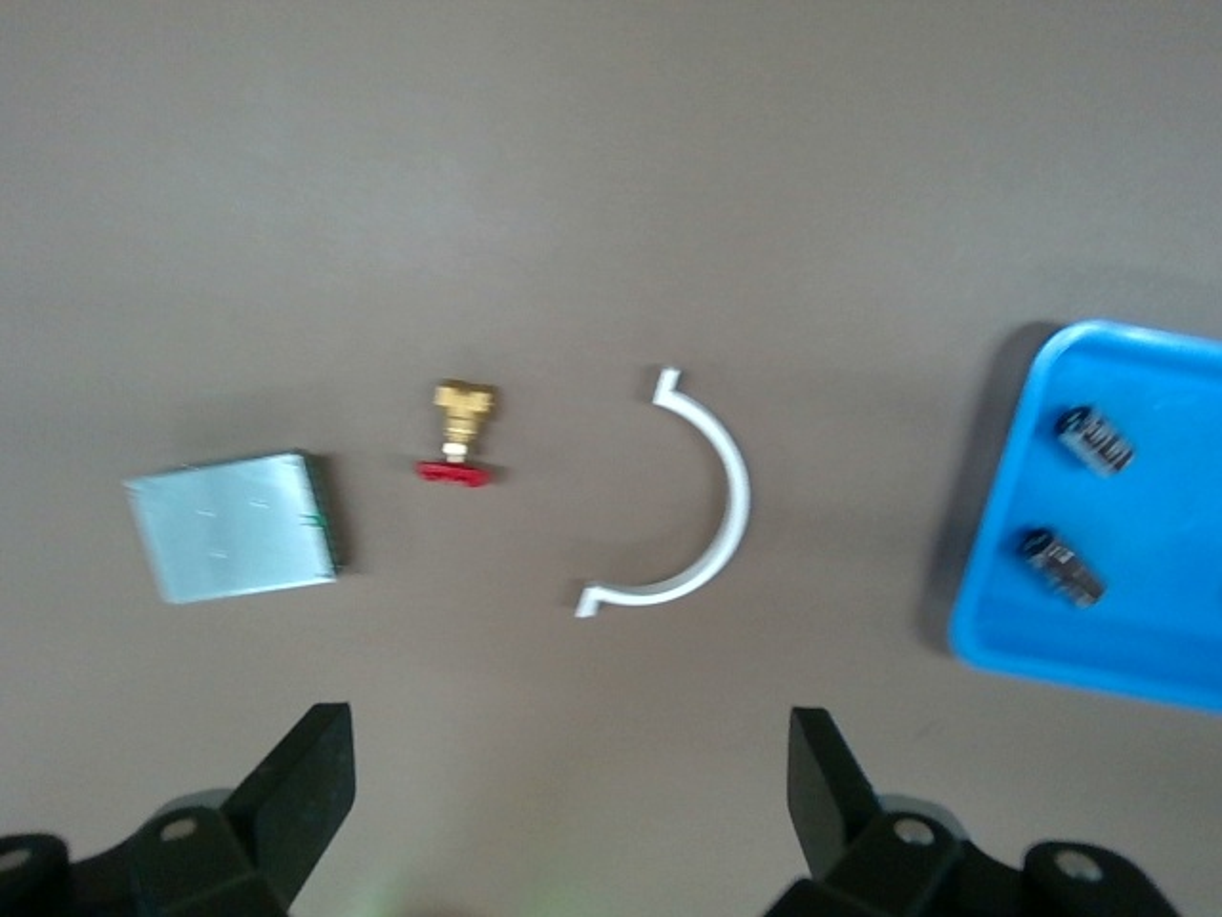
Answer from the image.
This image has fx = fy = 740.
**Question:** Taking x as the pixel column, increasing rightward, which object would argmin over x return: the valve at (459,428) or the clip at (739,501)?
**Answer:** the valve

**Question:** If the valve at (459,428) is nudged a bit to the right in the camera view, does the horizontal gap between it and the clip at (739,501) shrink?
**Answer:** yes

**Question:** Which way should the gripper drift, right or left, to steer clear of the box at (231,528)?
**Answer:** right

